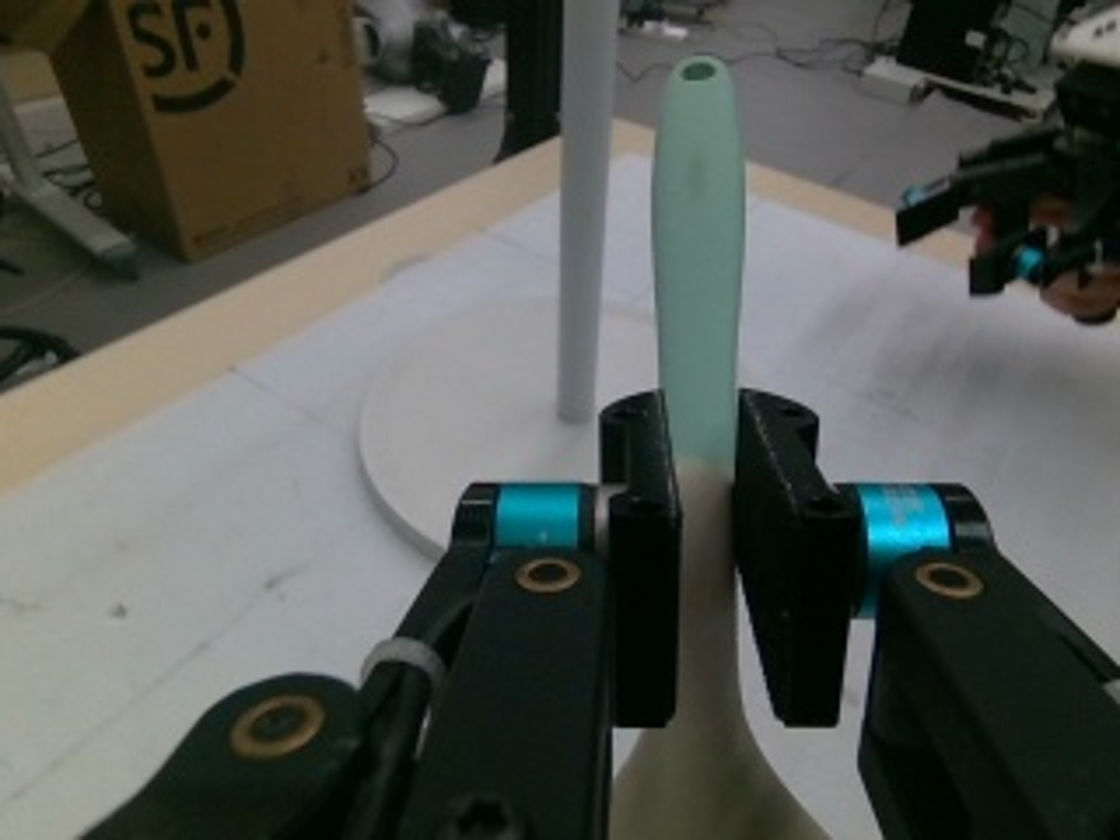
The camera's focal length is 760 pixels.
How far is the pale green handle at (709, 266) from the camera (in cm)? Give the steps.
Actual size ≈ 1.4 cm
Edges: (656, 266), (740, 266)
Apparent size = 740 - 656 = 84 px
Depth = focal length × actual size / apparent size = 760 × 1.4 / 84 = 12.7 cm
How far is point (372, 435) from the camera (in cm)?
35.7
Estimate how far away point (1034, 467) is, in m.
0.408
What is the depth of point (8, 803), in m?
0.237
